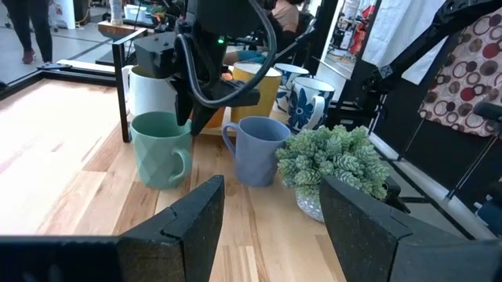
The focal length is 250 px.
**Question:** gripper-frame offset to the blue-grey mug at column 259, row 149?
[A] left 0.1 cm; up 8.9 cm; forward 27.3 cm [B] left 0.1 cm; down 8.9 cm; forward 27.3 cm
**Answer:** B

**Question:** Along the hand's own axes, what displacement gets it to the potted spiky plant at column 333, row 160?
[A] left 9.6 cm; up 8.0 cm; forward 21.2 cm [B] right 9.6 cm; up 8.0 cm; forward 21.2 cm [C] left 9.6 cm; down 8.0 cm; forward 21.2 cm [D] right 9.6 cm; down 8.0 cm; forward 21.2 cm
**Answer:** D

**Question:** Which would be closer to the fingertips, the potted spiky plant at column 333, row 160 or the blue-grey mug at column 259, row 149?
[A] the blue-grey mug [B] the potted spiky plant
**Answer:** B

